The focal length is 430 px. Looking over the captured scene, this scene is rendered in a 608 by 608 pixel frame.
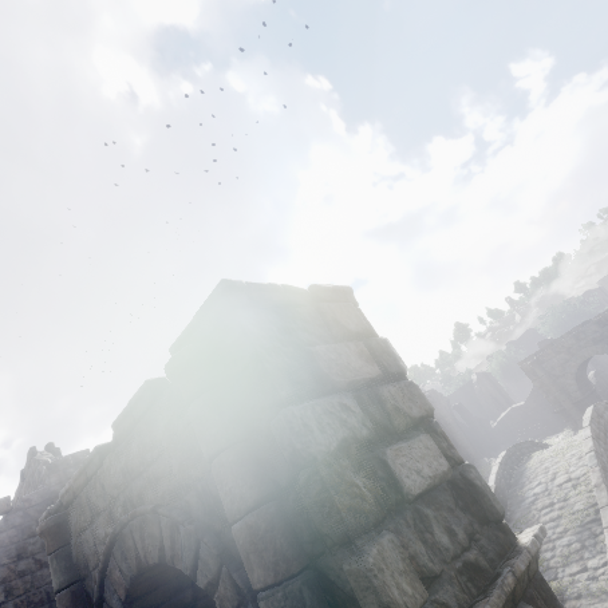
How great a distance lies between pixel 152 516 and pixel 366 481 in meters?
3.31

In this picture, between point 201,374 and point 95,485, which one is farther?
point 95,485

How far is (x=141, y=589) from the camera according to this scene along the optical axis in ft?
21.1

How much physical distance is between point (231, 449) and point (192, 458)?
107cm

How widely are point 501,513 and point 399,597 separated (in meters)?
2.17

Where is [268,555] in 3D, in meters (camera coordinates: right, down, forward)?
(-0.34, 2.30, 3.93)

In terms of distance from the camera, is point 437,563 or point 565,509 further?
point 565,509

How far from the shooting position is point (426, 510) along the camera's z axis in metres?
4.55

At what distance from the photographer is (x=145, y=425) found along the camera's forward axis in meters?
5.88

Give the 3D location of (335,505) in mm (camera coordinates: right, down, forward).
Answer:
(248, 1736, 3743)

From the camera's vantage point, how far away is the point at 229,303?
4620 millimetres

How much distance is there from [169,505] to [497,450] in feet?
143

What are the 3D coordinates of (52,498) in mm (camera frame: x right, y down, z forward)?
(-7215, 5619, 11758)

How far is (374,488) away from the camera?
4274mm

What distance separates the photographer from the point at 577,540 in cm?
1304

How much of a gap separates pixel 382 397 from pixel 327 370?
87 cm

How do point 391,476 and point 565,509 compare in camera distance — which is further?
point 565,509

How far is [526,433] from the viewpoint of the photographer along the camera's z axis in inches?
1534

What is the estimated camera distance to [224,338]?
4746 mm

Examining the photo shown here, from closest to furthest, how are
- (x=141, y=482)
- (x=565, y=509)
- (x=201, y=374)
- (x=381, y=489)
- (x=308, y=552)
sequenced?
(x=308, y=552)
(x=381, y=489)
(x=201, y=374)
(x=141, y=482)
(x=565, y=509)

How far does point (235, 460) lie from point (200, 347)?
1.28 m

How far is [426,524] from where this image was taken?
14.5 ft

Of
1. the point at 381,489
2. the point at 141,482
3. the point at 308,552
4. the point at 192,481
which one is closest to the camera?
the point at 308,552
